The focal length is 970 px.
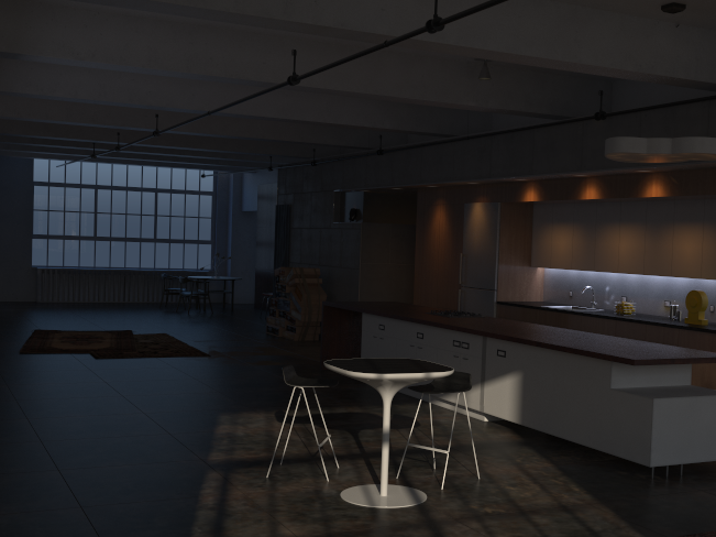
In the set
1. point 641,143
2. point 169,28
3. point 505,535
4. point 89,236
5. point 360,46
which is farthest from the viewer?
point 89,236

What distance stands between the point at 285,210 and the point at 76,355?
6.78 m

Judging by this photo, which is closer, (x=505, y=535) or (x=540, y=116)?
(x=505, y=535)

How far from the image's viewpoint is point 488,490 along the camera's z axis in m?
7.20

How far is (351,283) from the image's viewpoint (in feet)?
56.2

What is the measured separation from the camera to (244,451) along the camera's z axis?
328 inches

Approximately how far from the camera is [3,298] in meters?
24.6

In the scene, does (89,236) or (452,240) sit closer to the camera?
(452,240)

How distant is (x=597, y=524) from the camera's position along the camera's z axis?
20.9 ft

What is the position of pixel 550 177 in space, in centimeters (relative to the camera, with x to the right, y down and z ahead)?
(244, -115, 1225)

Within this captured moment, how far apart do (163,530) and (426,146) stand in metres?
9.54

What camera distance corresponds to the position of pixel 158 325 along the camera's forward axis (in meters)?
19.7

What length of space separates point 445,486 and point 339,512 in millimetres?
1081

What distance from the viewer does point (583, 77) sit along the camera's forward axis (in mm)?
12081

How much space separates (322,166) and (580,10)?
33.6 ft

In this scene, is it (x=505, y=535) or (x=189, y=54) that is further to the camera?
(x=189, y=54)

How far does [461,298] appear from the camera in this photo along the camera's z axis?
47.6ft

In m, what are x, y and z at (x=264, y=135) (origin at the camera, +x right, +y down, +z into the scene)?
(-1.56, -2.22, 16.50)

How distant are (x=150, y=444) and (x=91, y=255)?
17822mm

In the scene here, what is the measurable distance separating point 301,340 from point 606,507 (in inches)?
437

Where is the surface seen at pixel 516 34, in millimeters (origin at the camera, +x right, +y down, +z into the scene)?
(1351, -1994, 8282)

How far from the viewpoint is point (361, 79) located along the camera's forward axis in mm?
10886

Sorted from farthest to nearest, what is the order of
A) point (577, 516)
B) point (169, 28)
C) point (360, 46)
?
point (360, 46), point (169, 28), point (577, 516)
